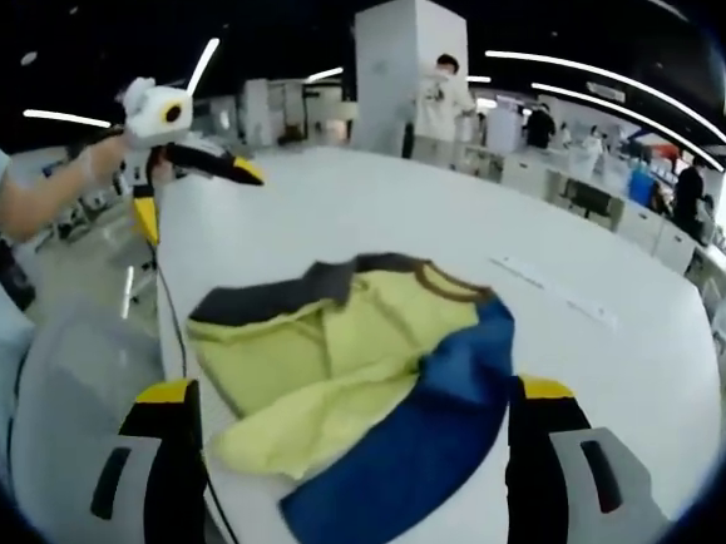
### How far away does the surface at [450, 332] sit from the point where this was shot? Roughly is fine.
33 cm

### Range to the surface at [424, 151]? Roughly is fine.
265 cm

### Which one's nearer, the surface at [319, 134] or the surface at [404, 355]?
the surface at [404, 355]

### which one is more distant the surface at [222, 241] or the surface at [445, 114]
the surface at [445, 114]

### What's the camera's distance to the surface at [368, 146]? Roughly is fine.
312 cm

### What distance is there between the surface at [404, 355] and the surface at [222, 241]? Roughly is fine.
50 cm

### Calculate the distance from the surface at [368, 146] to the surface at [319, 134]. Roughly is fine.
368 cm

